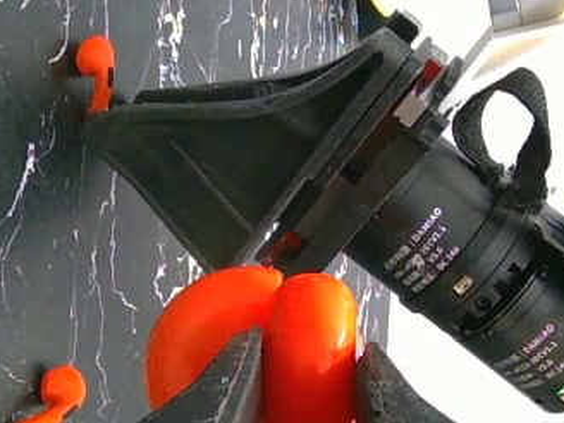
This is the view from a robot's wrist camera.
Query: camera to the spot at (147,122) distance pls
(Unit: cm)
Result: 24.1 cm
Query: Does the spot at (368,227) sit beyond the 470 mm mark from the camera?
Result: no
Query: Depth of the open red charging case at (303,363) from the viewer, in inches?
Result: 5.2 in
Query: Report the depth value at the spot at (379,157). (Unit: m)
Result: 0.211 m
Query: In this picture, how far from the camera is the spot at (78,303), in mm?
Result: 262 mm
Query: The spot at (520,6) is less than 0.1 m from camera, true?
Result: no
